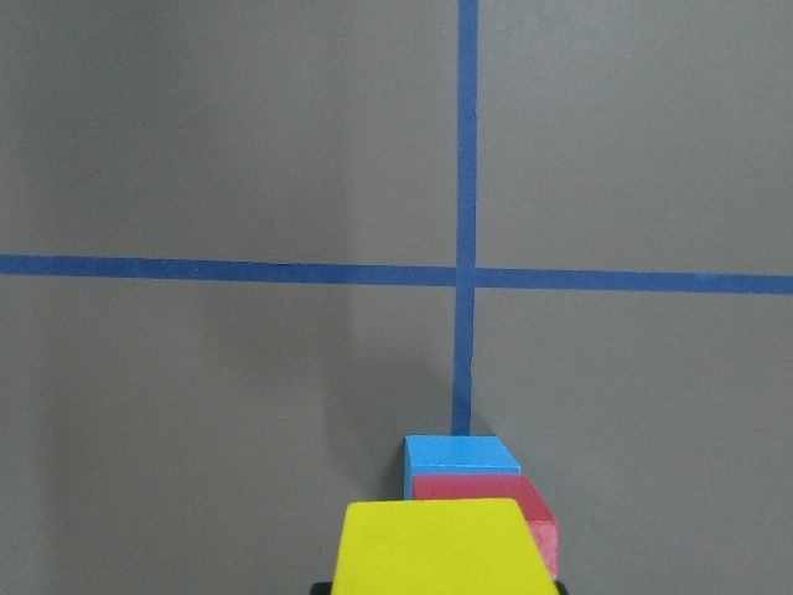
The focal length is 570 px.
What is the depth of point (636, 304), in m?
0.301
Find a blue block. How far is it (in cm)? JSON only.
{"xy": [430, 455], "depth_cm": 26.4}
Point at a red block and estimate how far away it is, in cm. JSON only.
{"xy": [428, 486], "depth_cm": 24.1}
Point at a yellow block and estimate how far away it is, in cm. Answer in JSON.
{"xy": [405, 546], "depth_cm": 14.6}
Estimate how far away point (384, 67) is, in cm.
29.2
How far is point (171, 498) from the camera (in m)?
0.295
